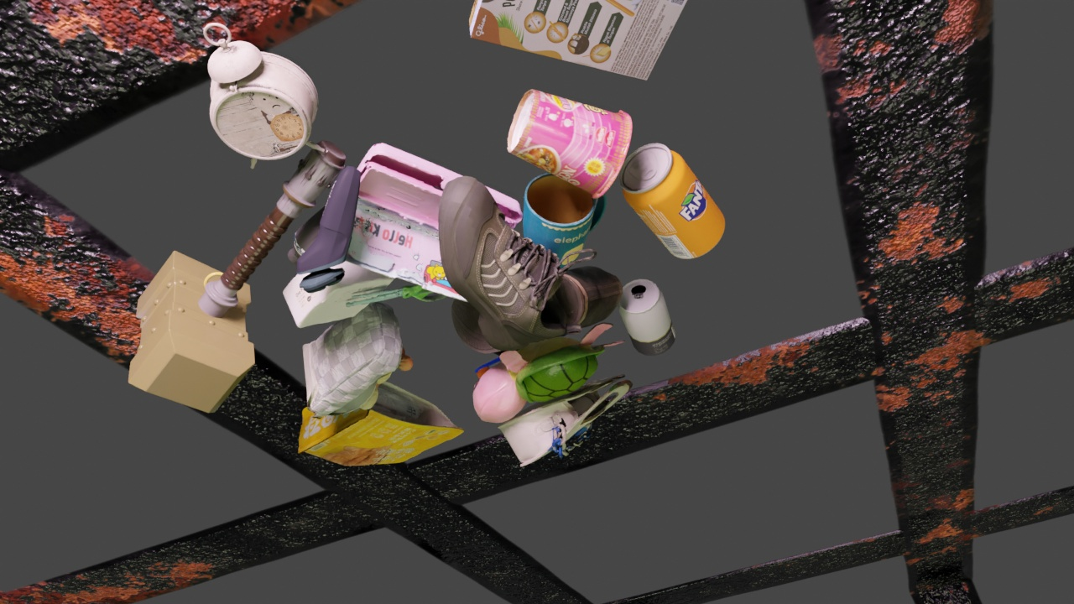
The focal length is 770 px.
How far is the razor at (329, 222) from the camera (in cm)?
82.9
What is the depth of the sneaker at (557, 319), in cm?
103.2
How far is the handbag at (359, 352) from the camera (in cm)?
106.5
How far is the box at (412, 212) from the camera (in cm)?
90.9
